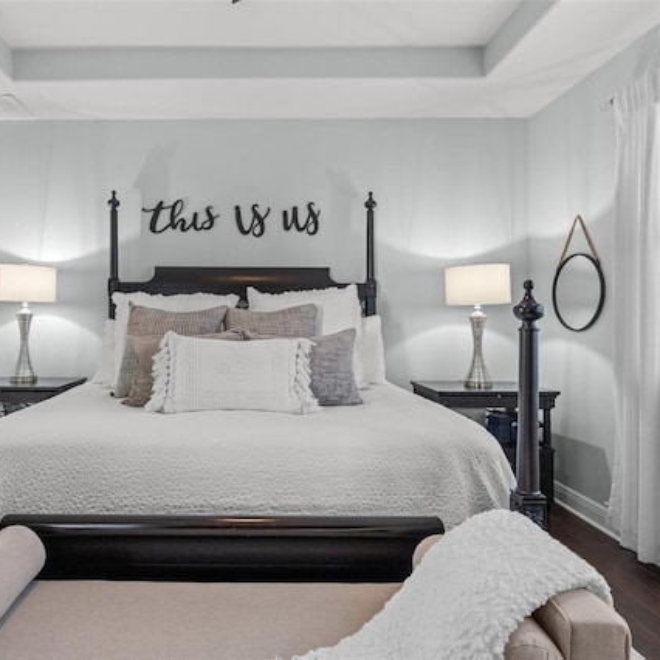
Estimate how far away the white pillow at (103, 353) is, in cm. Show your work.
Edge pixels: (114, 320), (98, 385)
Real span ≈ 37.1 cm
Span in pixels = √((114 - 98)² + (385 - 320)²) = 67 px
Focal length ≈ 650 px
Distance = focal length · real span / span in pixels = 650 · 37.1 / 67 = 359.9 cm
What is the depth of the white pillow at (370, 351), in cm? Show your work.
Edge pixels: (368, 316), (374, 385)
Real span ≈ 39.0 cm
Span in pixels = √((374 - 368)² + (385 - 316)²) = 69 px
Distance = focal length · real span / span in pixels = 650 · 39.0 / 69 = 367.4 cm
